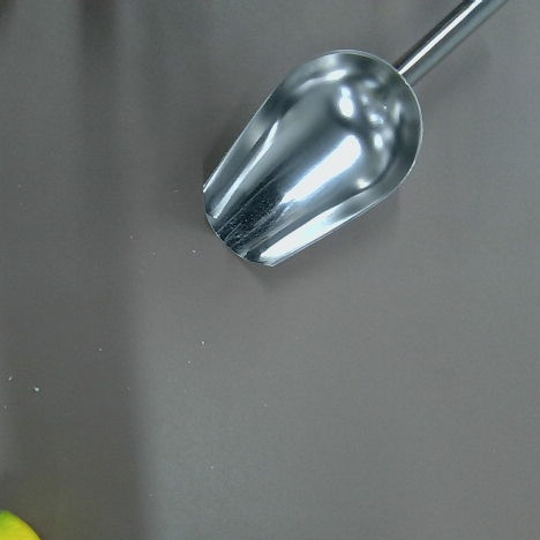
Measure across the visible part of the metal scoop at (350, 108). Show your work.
Real span: about 9.2 cm
Edge pixels: (302, 65), (412, 165)
Span in the image = sqrt((412 - 302)^2 + (165 - 65)^2) = 149 px
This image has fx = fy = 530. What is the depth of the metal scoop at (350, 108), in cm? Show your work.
Depth = focal length * real span / span in the image = 530 * 9.2 / 149 = 32.7 cm
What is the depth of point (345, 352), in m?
0.371
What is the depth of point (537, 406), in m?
0.375
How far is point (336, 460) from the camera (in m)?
0.373
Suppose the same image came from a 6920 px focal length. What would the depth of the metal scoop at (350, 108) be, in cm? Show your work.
Depth = focal length * real span / span in the image = 6920 * 9.2 / 149 = 427.3 cm
